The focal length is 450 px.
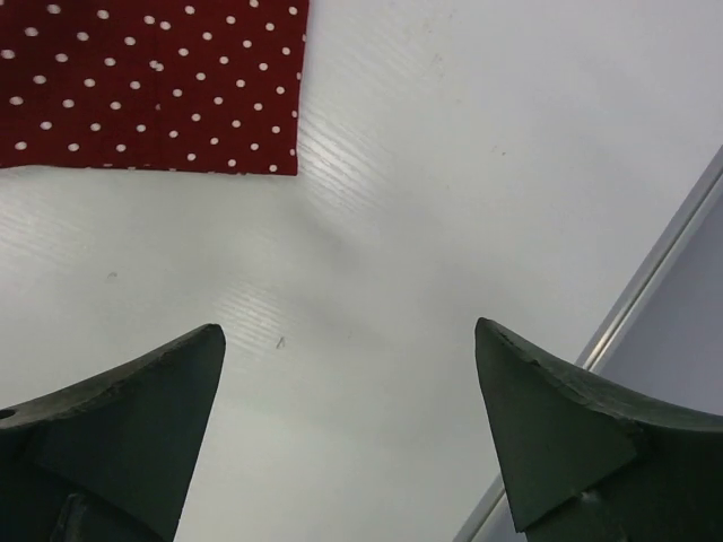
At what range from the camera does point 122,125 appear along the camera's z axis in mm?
193

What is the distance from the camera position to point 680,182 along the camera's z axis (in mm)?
285

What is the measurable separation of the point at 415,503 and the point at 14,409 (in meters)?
0.277

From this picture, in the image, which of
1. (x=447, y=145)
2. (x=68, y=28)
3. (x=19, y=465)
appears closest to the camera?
(x=19, y=465)

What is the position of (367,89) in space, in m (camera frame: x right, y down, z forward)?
(0.002, -0.091, 0.218)

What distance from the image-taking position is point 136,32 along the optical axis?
0.186m

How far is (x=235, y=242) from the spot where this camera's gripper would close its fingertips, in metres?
0.100

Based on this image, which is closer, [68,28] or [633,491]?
[633,491]

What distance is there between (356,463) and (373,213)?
0.157 meters

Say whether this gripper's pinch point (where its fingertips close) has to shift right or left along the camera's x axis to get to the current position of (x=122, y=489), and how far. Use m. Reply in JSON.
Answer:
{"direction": "left", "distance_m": 0.042}

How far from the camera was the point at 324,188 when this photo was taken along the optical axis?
22.6 cm

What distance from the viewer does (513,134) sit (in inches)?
9.64

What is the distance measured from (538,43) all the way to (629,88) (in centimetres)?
6.7

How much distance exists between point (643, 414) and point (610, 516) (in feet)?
0.054

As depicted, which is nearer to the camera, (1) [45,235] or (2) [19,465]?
(2) [19,465]

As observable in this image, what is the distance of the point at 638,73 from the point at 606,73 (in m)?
0.023

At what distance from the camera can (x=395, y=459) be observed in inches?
11.31

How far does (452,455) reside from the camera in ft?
0.979

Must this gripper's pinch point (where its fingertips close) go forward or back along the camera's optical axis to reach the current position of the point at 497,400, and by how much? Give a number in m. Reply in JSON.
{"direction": "back", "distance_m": 0.026}

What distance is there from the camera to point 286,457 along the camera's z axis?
0.871 ft

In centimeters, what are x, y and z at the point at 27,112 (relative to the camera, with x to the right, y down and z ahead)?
(-13.9, -6.7, 18.3)

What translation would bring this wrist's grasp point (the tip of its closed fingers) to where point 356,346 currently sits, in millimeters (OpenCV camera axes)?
(1, 22, 107)

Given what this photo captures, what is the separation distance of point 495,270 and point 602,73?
12.5cm

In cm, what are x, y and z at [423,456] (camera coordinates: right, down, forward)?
(3.9, 12.0, 29.2)

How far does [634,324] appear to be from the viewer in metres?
0.310

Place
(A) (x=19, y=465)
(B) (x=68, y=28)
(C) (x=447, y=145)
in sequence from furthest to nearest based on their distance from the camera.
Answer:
1. (C) (x=447, y=145)
2. (B) (x=68, y=28)
3. (A) (x=19, y=465)

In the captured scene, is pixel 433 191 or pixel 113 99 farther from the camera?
pixel 433 191
